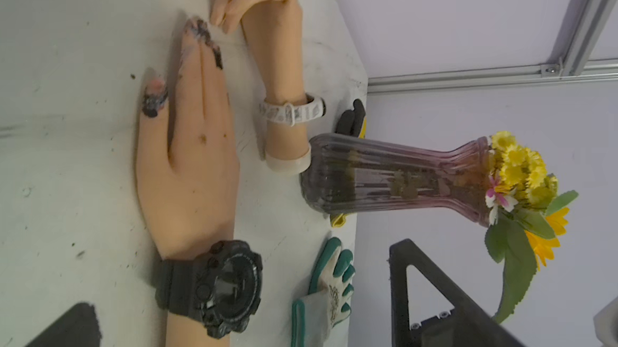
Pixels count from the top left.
Question: Which of the two, the vase or the black watch at column 210, row 288, is farther from the gripper's fingertips right now?
Answer: vase

Question: Is the white watch at column 281, row 114 within a 0.6 m straight-line reach from the fingertips of the gripper? True or false?
Answer: true

